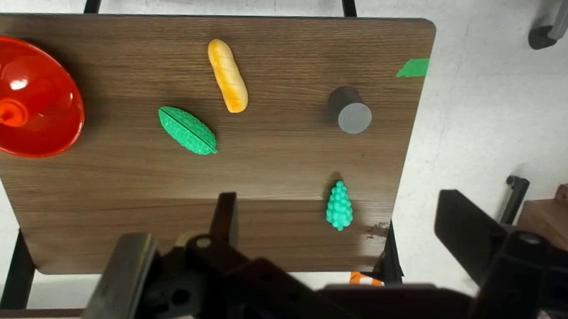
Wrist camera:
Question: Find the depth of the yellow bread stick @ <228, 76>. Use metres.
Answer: Estimated at 0.479 metres.

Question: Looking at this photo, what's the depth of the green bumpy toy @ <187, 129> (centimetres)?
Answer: I'd say 49.1 centimetres.

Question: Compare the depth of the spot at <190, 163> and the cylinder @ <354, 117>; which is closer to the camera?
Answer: Pretty sure it's the cylinder @ <354, 117>.

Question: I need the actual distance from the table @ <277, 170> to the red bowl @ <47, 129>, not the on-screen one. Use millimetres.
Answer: approx 329 millimetres

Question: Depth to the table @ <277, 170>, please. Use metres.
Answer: 0.578 metres or so.

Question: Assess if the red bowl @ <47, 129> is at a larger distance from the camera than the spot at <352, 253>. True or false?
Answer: false

